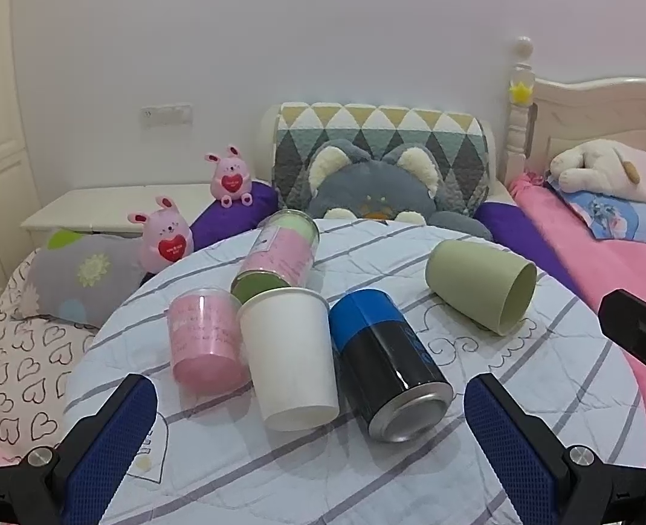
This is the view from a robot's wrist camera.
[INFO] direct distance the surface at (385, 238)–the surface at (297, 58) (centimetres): 93.9
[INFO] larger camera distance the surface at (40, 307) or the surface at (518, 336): surface at (40, 307)
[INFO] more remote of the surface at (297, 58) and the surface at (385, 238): surface at (297, 58)
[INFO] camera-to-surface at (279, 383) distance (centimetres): 23.2
